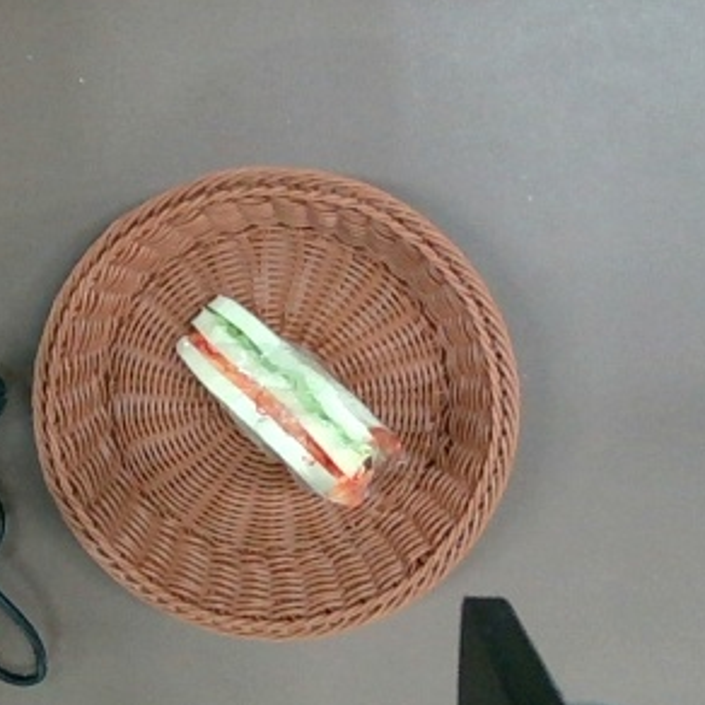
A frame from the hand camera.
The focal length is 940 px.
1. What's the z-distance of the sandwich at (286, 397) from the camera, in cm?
~52.1 cm
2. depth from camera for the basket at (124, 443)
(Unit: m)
~0.615 m
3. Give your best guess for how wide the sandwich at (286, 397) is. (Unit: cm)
~5.4 cm
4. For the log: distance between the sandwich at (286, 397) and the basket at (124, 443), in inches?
~5.7 in
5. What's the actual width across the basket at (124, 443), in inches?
~11.5 in
